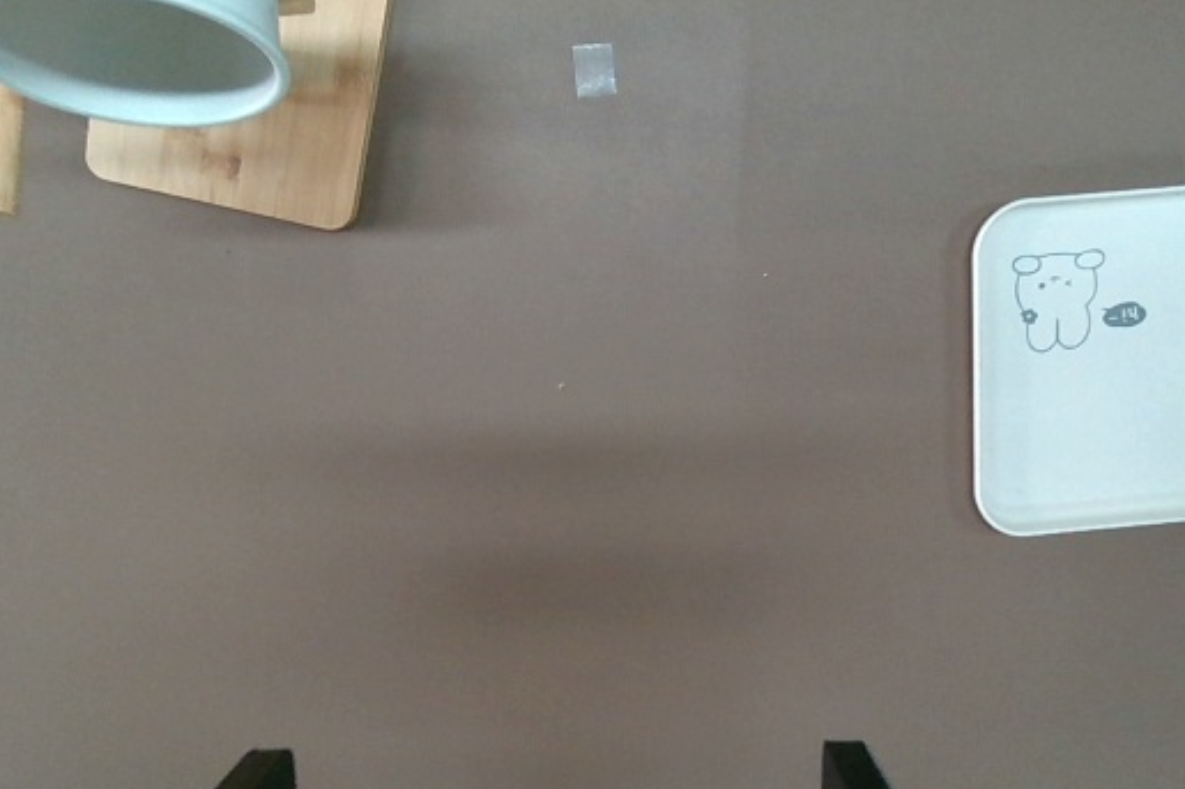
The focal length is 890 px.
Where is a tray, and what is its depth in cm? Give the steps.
Location: (1163, 327)
Opposite edges: (1150, 191), (1178, 521)
Apparent size = √((1178 − 1150)² + (521 − 191)²) = 331 px
Physical size ≈ 22.1 cm
Depth = focal length × physical size ÷ apparent size = 890 × 22.1 ÷ 331 = 59.4 cm
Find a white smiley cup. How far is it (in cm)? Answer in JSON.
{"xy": [100, 28], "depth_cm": 30.0}
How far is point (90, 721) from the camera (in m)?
0.613
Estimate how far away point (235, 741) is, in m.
0.618
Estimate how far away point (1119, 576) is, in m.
0.608
